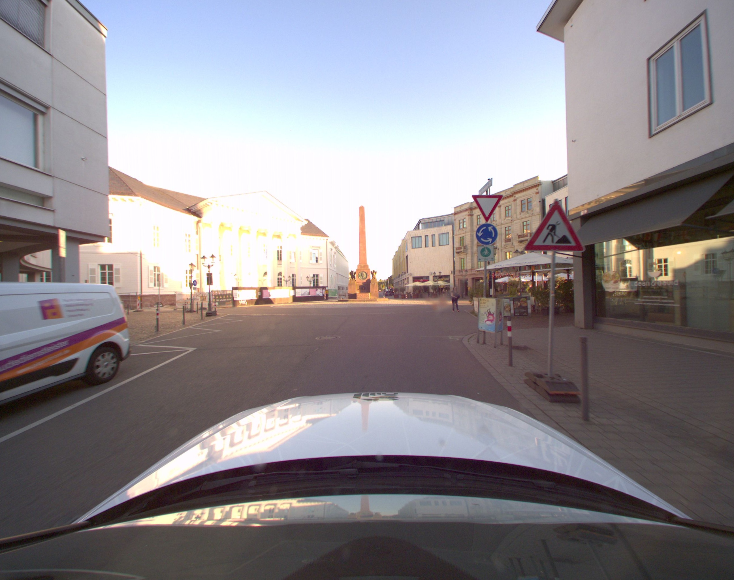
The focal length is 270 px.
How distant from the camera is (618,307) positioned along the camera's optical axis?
698 inches

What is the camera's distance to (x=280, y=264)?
173ft

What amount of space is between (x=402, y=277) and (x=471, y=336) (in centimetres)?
6632

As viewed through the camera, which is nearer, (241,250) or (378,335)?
(378,335)

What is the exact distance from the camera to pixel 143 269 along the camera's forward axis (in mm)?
33291

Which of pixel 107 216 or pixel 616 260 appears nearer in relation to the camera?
pixel 107 216

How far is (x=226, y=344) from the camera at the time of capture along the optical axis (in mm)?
8030

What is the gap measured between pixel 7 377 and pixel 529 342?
9901 millimetres

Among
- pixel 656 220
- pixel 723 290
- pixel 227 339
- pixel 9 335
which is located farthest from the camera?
pixel 723 290

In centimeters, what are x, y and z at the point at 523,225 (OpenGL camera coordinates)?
(2285, 940, -4142)

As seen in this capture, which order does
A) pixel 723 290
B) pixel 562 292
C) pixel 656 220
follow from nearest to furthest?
pixel 656 220 → pixel 562 292 → pixel 723 290

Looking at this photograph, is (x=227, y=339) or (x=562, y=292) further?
(x=562, y=292)

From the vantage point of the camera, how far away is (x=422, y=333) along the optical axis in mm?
9384

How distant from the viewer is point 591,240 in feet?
26.2

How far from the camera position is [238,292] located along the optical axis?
3517cm

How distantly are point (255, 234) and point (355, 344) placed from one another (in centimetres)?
4700

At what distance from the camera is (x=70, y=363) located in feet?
14.0

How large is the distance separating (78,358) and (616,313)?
20.4 metres

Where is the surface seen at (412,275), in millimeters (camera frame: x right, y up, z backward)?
(8768, 2826, -59189)

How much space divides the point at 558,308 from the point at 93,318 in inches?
733

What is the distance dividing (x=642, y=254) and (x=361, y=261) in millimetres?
42881

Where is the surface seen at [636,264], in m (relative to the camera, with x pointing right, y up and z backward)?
(37.98, 3.43, -39.50)

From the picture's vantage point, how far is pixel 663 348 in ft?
20.6
